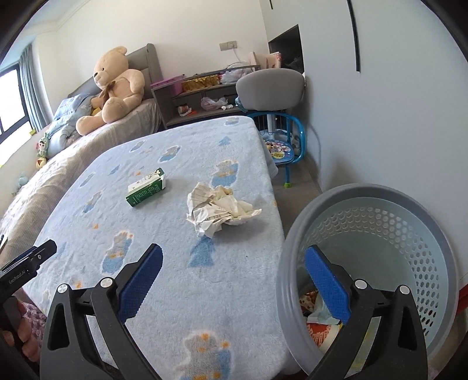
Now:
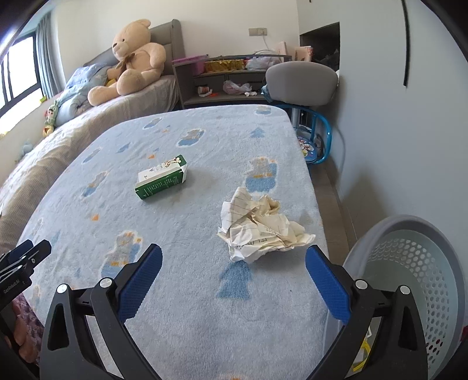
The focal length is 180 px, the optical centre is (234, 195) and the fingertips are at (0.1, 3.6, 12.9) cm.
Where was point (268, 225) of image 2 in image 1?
[221, 205]
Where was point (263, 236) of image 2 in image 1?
[217, 213]
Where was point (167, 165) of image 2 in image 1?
[150, 176]
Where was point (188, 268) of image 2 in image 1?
[167, 249]
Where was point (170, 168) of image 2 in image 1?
[152, 178]
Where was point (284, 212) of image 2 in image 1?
[240, 198]
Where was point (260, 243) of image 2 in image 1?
[214, 218]
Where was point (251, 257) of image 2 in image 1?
[209, 231]
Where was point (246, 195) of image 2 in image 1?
[204, 187]
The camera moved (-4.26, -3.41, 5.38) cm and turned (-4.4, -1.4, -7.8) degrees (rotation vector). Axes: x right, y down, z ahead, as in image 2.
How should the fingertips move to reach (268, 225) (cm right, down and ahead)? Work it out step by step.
Same point in image 1: (221, 205)
Lens distortion: small
Without the rotation = (221, 205) rotated by (4.4, 1.4, 7.8) degrees = (225, 190)
Parallax in x = 225 - 268 = -43 px
Pixels from centre = 225 - 234 = -9 px
Depth = (focal length × move right - pixels from centre × move ahead) / parallax = (180 × (-4.26) - (-9) × 5.38) / (-43) = (-766.8 - (-48.42)) / (-43) = -718.38 / (-43) = 16.7 cm
Right of the camera = (x - centre x) × depth / focal length = (268 - 234) × 16.7 / 180 = 3.2 cm
Down from the camera = (y - centre y) × depth / focal length = (225 - 195) × 16.7 / 180 = 2.8 cm
From the fingertips = (right, down, depth) - fingertips = (3.2, 2.8, 16.7) - (0.1, 3.6, 12.9) = (3.1, -0.8, 3.8) cm
Between the fingers? no
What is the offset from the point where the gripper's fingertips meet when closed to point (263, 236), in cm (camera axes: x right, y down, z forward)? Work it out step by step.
Same point in image 1: (217, 213)
Lens distortion: small
Without the rotation = (217, 213) rotated by (4.4, 1.4, 7.8) degrees = (220, 197)
Parallax in x = 220 - 263 = -43 px
Pixels from centre = 220 - 234 = -14 px
Depth = (focal length × move right - pixels from centre × move ahead) / parallax = (180 × (-4.26) - (-14) × 5.38) / (-43) = (-766.8 - (-75.32)) / (-43) = -691.48 / (-43) = 16.1 cm
Right of the camera = (x - centre x) × depth / focal length = (263 - 234) × 16.1 / 180 = 2.6 cm
Down from the camera = (y - centre y) × depth / focal length = (236 - 195) × 16.1 / 180 = 3.7 cm
From the fingertips = (right, down, depth) - fingertips = (2.6, 3.7, 16.1) - (0.1, 3.6, 12.9) = (2.5, 0.1, 3.2) cm
Between the fingers? no
